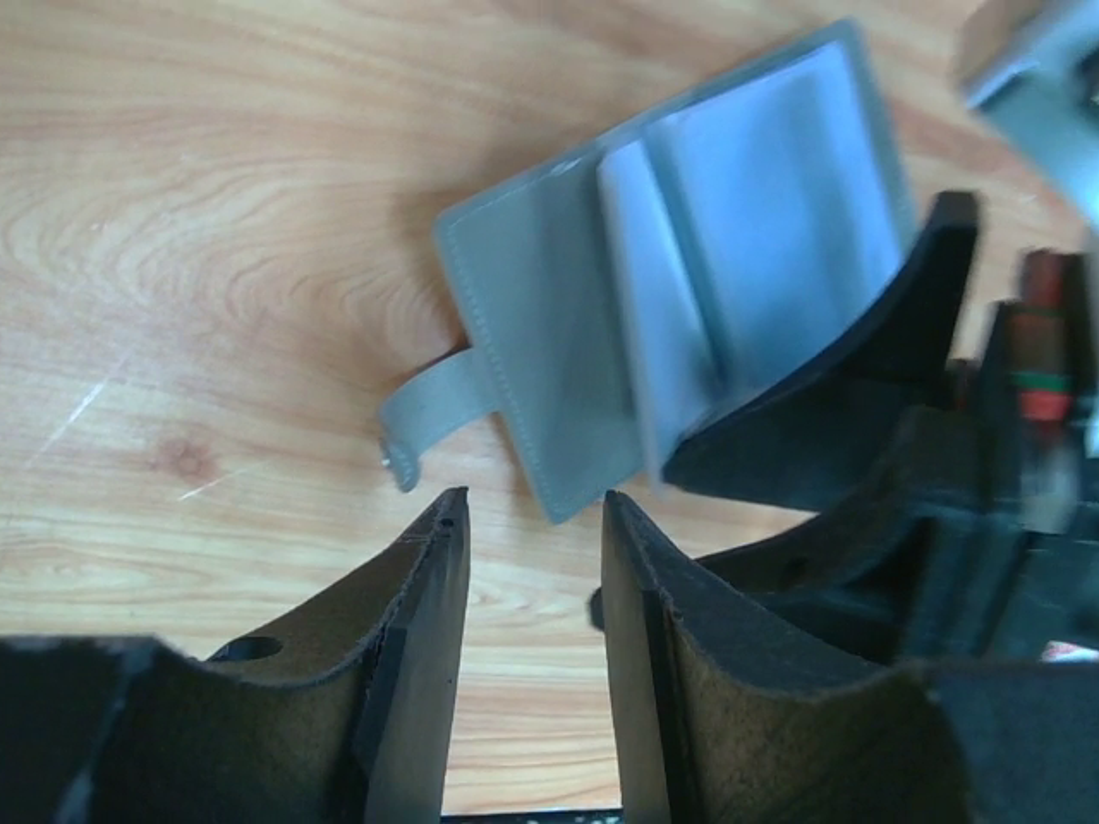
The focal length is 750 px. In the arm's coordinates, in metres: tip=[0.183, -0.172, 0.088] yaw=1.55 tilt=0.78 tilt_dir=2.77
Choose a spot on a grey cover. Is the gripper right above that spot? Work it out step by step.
Grey cover: at (670, 261)
Spot straight below the gripper: (446, 432)
Gap right in the picture ~ 0.067 m
Gap up in the picture ~ 0.051 m
Picture right, in the arm's axes = (cos(yaw), sin(yaw)) = (cos(1.55), sin(1.55)) = (0.021, 1.000)
Picture up, in the arm's axes = (-sin(yaw), cos(yaw)) = (-1.000, 0.021)
Move = gap right * picture right + gap up * picture up = 0.067 * (0.021, 1.000) + 0.051 * (-1.000, 0.021) = (-0.050, 0.068) m
New position = tip + move = (0.183, -0.172) + (-0.050, 0.068) = (0.133, -0.104) m
Length of the move = sqrt((-0.050)**2 + 0.068**2) = 0.084 m
Lined up (within 0.02 m)? 0.084 >= 0.02, so no
